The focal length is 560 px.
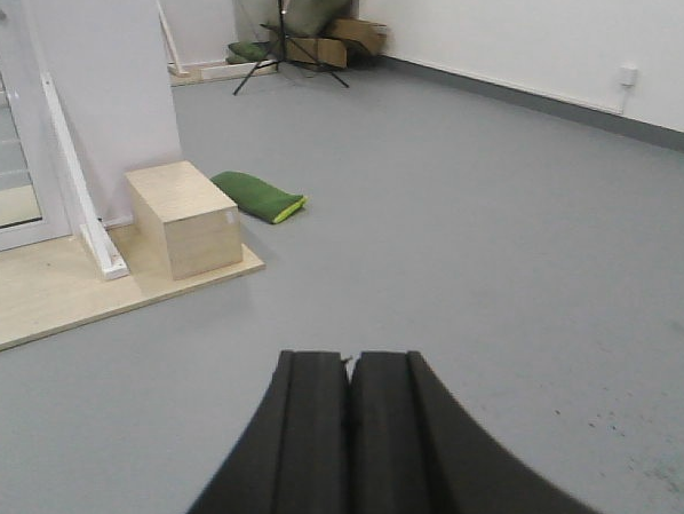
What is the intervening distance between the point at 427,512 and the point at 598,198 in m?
2.470

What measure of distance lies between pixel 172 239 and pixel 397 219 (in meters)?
0.865

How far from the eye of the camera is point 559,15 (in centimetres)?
313.6

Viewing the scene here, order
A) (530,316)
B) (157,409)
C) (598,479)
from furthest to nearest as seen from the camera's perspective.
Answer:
1. (530,316)
2. (157,409)
3. (598,479)

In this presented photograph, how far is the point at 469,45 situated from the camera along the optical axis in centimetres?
373.1

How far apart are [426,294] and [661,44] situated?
2.015m

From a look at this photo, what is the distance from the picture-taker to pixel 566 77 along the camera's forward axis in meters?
3.206

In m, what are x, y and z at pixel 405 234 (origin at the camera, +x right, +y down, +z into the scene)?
(0.232, -0.084, 2.062)

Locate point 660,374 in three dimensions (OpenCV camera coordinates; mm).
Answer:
(789, 292, 1411)

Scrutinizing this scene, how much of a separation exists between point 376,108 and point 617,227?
1.846 m

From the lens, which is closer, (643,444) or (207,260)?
(643,444)

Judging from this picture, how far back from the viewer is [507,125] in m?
3.180

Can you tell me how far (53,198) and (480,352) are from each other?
4.955 feet

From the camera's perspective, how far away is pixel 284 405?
0.117 metres

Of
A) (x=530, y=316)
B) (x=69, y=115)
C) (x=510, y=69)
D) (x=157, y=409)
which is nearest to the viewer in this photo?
(x=157, y=409)

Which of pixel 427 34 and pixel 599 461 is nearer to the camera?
pixel 599 461

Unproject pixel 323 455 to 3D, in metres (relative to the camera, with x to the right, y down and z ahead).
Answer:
(-0.003, 0.036, 0.105)

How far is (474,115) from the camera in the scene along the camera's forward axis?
3.362 meters

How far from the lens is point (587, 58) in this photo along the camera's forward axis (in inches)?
121.09

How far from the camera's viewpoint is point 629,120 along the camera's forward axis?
2.958 m

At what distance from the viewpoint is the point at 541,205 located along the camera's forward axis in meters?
2.260

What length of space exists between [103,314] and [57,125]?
2.095 feet
